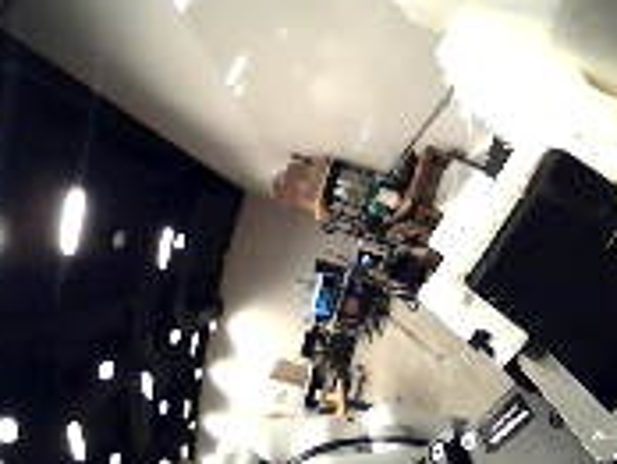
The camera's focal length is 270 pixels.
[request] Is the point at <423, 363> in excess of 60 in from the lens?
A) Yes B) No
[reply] A) Yes
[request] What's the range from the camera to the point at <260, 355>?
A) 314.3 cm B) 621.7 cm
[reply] B) 621.7 cm
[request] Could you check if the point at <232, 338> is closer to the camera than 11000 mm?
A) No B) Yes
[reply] B) Yes
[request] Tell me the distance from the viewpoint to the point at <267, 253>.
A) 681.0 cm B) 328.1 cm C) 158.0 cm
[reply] A) 681.0 cm
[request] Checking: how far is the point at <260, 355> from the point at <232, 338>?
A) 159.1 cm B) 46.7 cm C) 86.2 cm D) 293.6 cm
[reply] C) 86.2 cm
